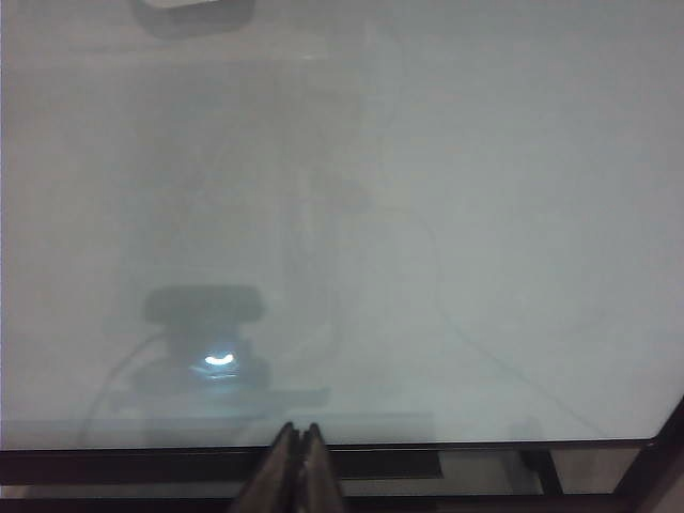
Query: I want to know how far pixel [291, 369] is from the camera. (Unit: centimetres) Just the number.
Result: 41.6
Query: closest to cam between pixel [593, 390] and pixel [58, 63]?
Result: pixel [58, 63]
Query: Camera distance of pixel [513, 42] in centimetres? Just the number.
Result: 25.2
Query: Which of pixel [647, 193] and pixel [498, 404] is at the front, depth-wise?
Result: pixel [647, 193]
Query: camera to pixel [494, 245] distance pls
(Unit: centimetres) Just the number.
Result: 33.8
